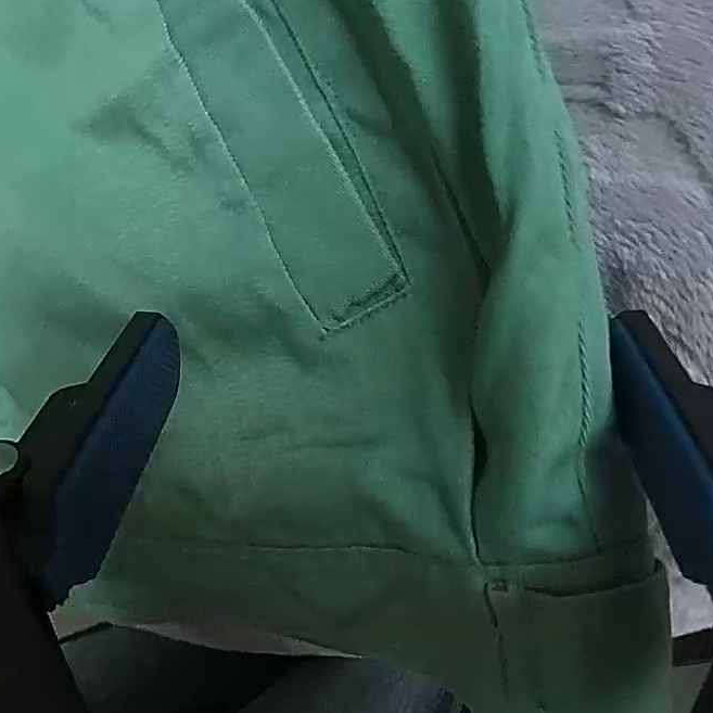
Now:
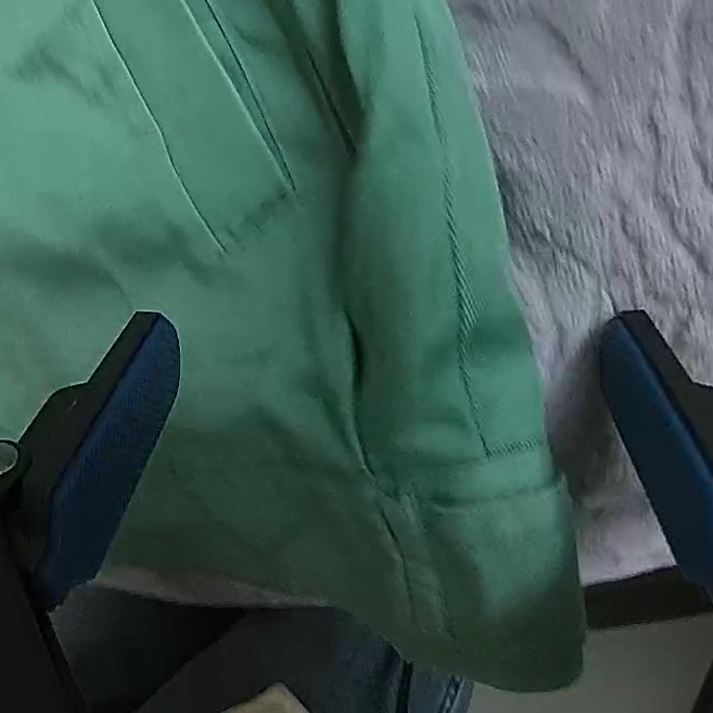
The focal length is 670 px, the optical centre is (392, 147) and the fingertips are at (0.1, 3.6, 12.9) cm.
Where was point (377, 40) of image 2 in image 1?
[521, 151]
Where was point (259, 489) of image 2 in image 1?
[351, 567]
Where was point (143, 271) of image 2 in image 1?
[233, 348]
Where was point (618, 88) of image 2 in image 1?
out of view
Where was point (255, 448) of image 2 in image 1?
[353, 530]
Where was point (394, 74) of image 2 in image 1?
[537, 187]
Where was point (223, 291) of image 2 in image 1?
[325, 376]
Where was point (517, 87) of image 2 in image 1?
[638, 184]
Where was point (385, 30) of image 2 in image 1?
[529, 142]
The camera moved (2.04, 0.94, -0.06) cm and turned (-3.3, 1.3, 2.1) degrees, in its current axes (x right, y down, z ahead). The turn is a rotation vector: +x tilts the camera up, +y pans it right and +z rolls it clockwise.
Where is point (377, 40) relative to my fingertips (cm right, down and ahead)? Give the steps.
In image 1: (521, 151)
Lens distortion: small
With the camera's turn undone = (521, 151) rotated by (3.3, -1.3, -2.1) degrees = (505, 108)
Disparity in x = 505 - 377 = 128 px
Pixels from centre = 505 - 392 = 113 px
Depth = (focal length · move right - pixels from centre · move ahead) / disparity = (670 · 2.04 - 113 · (-0.06)) / 128 = (1366.8 - (-6.78)) / 128 = 1373.58 / 128 = 10.7 cm
Right of the camera = (x - centre x) · depth / focal length = (377 - 392) · 10.7 / 670 = -0.2 cm
Down from the camera = (y - centre y) · depth / focal length = (40 - 147) · 10.7 / 670 = -1.7 cm
Offset = (right, down, depth) - fingertips = (-0.2, -1.7, 10.7) - (0.1, 3.6, 12.9) = (-0.3, -5.3, -2.2) cm
If I closed now, would that point be between the fingertips? no
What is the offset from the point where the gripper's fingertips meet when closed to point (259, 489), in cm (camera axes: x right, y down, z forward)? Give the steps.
In image 1: (351, 567)
Lens distortion: too large to triangulate
Estimated depth ≈ 14.3 cm
Right of the camera ≈ -3.2 cm
Down from the camera ≈ 8.2 cm
Offset = (right, down, depth) - fingertips = (-3.2, 8.2, 14.3) - (0.1, 3.6, 12.9) = (-3.3, 4.6, 1.4) cm
If I closed now, would that point be between the fingertips? no
